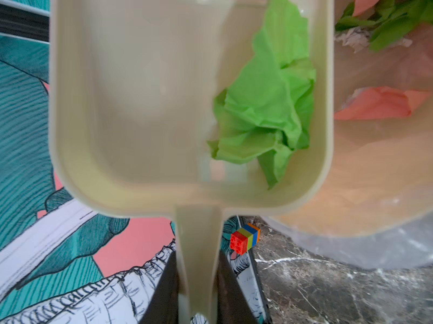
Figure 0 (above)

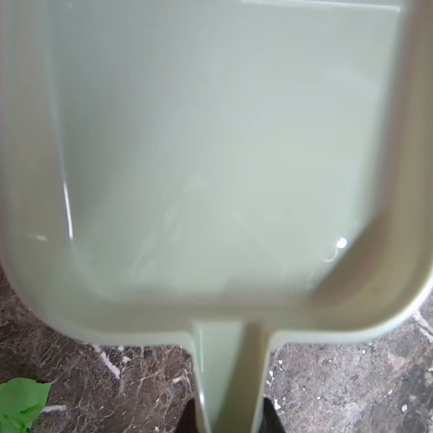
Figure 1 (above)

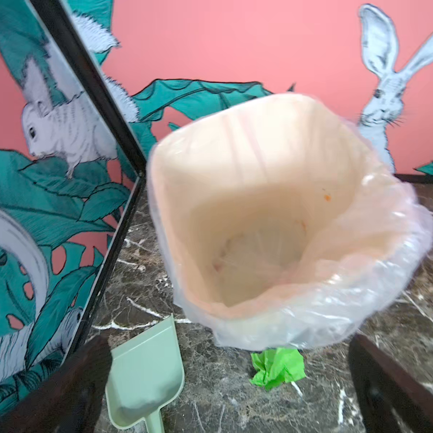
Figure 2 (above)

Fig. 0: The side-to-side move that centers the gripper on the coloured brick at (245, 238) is 10.6 centimetres to the right.
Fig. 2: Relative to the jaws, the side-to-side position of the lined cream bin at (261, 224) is 7.7 centimetres to the right.
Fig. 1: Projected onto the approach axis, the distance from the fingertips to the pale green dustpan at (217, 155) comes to 3.2 centimetres.
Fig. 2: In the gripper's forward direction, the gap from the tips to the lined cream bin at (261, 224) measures 36.8 centimetres.
